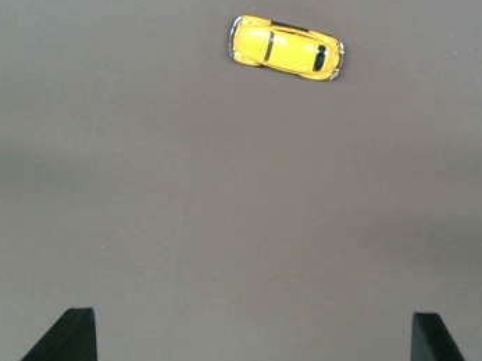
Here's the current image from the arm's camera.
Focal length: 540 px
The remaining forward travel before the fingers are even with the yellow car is 368 mm.
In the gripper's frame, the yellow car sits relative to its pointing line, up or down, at 101 mm up.
